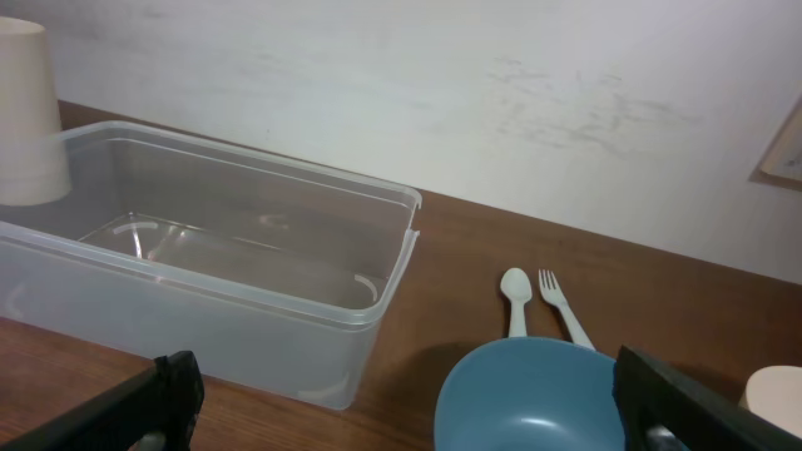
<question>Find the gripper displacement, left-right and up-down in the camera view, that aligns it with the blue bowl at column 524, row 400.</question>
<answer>Right: 88 mm, then down: 158 mm</answer>
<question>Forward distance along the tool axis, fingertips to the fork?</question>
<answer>About 288 mm</answer>
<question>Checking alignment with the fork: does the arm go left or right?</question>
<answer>Right</answer>
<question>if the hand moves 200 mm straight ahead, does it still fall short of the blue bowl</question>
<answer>No</answer>
